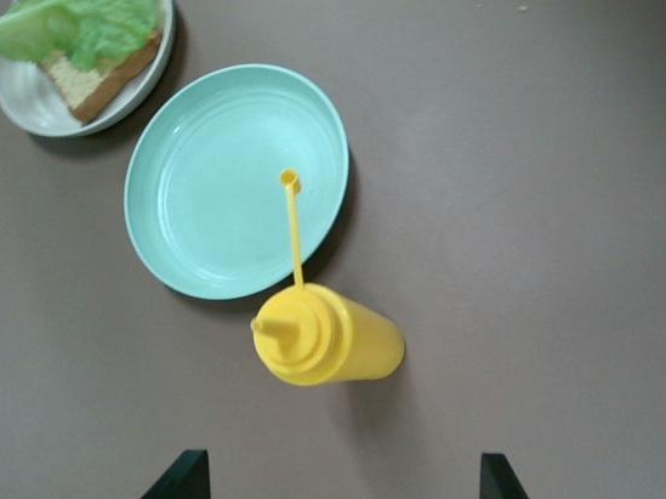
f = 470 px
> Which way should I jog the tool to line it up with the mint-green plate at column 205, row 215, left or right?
Left
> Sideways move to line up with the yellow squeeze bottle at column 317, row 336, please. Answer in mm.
Left by 16 millimetres
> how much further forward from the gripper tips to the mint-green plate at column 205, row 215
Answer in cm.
24.7 centimetres
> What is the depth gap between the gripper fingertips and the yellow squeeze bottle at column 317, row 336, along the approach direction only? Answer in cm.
4.4 centimetres
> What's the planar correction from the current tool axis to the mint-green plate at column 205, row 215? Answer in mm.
Left by 135 millimetres, up by 98 millimetres
